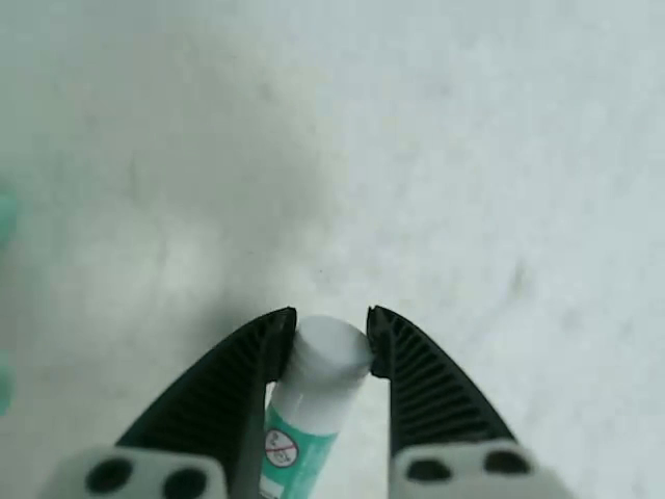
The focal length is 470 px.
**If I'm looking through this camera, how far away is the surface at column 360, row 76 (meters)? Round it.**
It's about 0.15 m away.

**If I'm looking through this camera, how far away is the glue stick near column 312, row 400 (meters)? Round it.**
It's about 0.12 m away.

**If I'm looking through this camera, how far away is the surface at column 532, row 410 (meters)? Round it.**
It's about 0.18 m away.

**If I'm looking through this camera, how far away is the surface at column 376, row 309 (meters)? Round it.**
It's about 0.13 m away.

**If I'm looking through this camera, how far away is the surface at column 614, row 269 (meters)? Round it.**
It's about 0.17 m away.

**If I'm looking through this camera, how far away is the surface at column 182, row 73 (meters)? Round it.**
It's about 0.15 m away.

